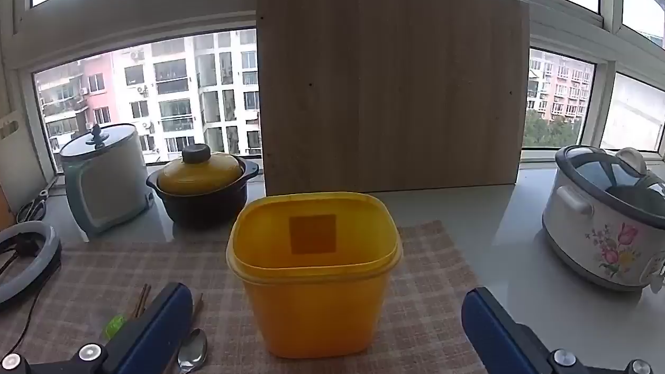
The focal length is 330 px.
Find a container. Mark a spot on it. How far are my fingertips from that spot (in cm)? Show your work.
Where the fingertips would meet: at (327, 279), depth: about 12.9 cm
Container: at (311, 315), depth: about 26.2 cm
Forward = object depth - fingertip depth = 26.2 - 12.9 = 13.3 cm
Right of the fingertips: about -1.2 cm
Down from the fingertips: about 7.0 cm
Straight-line distance = sqrt(forward^2 + right^2 + down^2) = sqrt(13.3^2 + (-1.2)^2 + 7.0^2) = 15.1 cm
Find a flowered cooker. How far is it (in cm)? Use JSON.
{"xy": [584, 222], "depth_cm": 34.9}
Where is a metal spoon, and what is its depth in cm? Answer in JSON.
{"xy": [193, 348], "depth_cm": 30.9}
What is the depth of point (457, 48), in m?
0.54
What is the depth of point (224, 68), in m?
0.62
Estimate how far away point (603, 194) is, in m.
0.32
